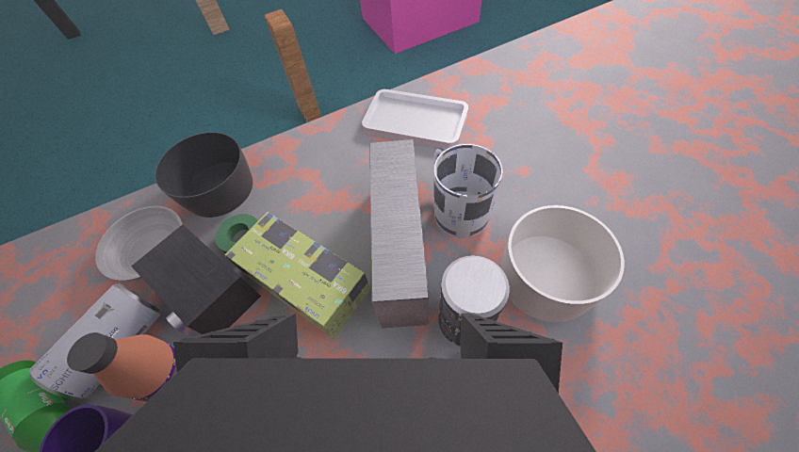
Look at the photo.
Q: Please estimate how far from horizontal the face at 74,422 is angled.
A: 88°
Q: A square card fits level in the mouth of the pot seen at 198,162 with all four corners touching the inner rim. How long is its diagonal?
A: 12.4 cm
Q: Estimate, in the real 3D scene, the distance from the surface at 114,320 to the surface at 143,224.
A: 17.8 cm
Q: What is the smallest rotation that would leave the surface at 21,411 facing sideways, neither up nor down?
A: 82°
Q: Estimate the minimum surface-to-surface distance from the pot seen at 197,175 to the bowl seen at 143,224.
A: 1.2 cm
